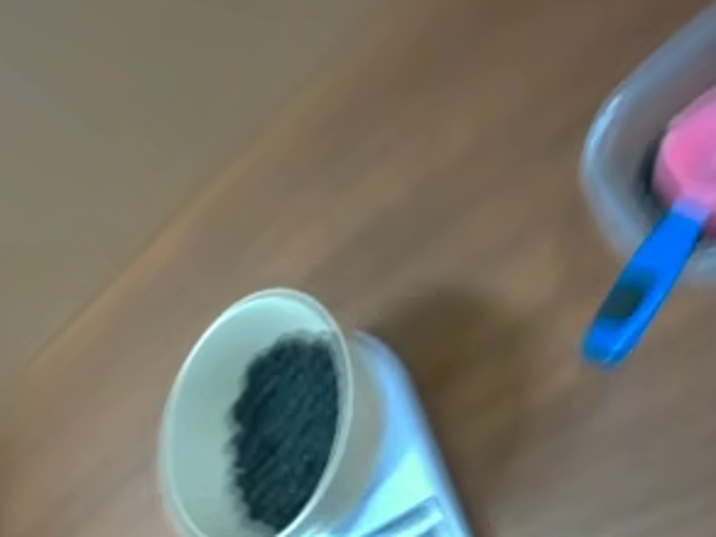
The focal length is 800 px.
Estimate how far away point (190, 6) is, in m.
0.64
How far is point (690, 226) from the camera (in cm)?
36.2
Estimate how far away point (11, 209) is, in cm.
76.9
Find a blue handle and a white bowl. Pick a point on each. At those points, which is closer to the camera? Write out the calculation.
Blue handle: at (653, 270), depth ~ 36.0 cm
White bowl: at (275, 312), depth ~ 54.0 cm
Compare the depths: 36.0 < 54.0
Answer: blue handle
